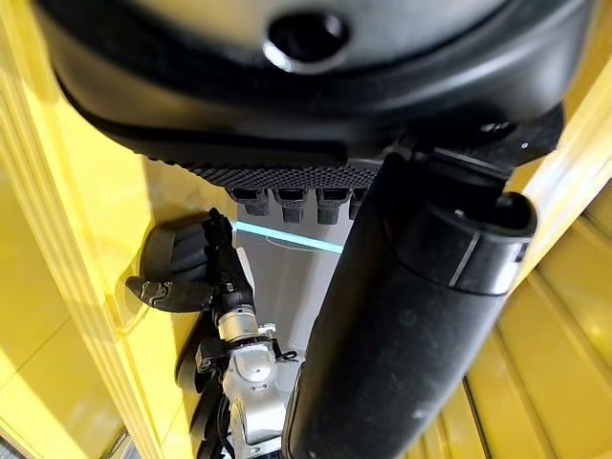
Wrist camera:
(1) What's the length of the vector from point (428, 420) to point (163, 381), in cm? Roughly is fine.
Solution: 58 cm
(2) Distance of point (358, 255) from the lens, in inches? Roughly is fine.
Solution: 3 in
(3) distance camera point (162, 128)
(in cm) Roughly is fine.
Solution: 6 cm
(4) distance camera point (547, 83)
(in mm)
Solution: 47 mm
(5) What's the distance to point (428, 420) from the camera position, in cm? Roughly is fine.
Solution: 8 cm
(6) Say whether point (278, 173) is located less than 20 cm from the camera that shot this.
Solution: yes
